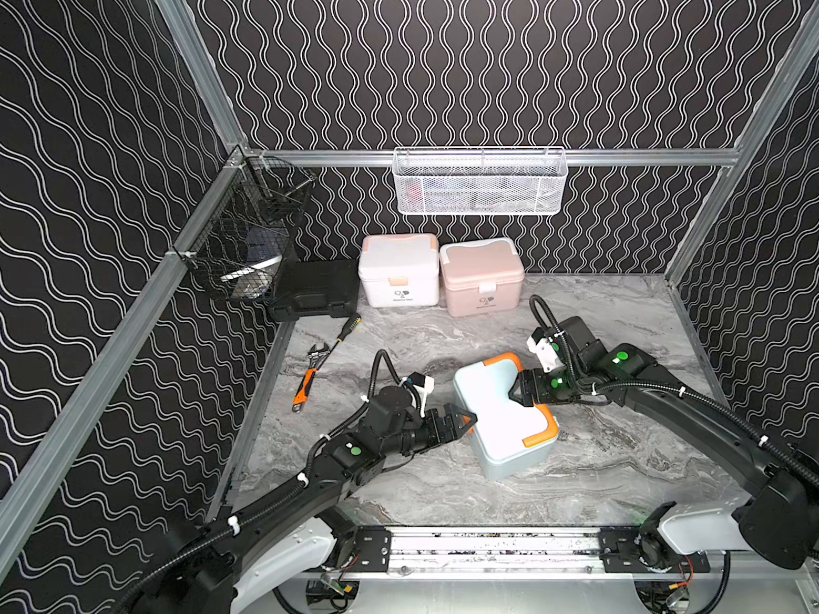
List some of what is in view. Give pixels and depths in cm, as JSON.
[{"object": "black plastic tool case", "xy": [313, 286], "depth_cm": 119.7}]
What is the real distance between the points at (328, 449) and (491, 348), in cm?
56.0
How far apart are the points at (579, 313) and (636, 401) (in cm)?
62.9
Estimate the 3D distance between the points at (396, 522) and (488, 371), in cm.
35.8
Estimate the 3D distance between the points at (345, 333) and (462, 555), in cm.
61.6
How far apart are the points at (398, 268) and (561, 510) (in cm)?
69.4
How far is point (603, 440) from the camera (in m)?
0.905
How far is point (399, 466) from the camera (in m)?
0.689
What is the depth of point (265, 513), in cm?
47.4
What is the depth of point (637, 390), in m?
0.532
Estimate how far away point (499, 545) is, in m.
0.767
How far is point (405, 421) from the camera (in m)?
0.661
